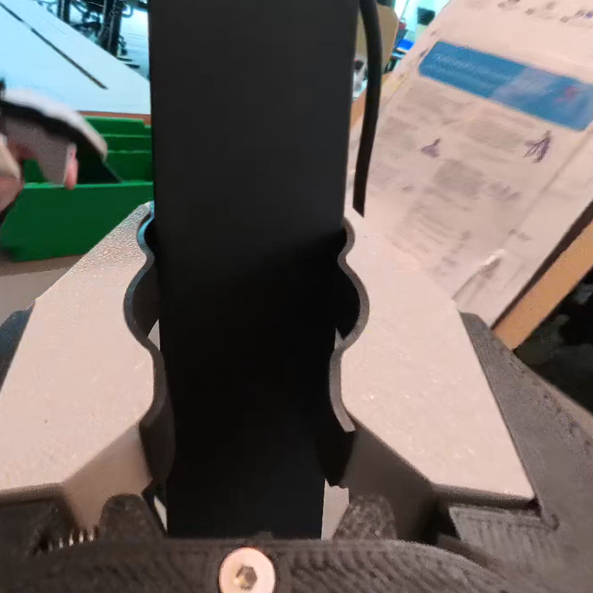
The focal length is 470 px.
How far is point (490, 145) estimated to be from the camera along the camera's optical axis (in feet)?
1.763

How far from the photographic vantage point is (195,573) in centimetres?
5.2

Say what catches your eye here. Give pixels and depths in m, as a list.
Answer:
- green bin (73, 222): 0.510 m
- flat black USB hub (250, 112): 0.101 m
- leaning poster board (526, 124): 0.524 m

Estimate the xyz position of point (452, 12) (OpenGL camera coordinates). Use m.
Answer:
(0.193, 0.368, -0.597)

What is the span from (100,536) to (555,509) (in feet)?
0.185

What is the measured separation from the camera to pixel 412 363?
0.084m

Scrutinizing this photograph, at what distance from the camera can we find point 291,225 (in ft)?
0.371

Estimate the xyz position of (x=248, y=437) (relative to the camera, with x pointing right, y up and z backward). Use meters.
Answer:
(-0.015, -0.037, -0.132)

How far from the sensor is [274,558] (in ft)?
0.180

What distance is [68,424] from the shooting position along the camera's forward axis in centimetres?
6.9

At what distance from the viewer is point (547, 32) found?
54.0cm

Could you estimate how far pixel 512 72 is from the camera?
543 mm
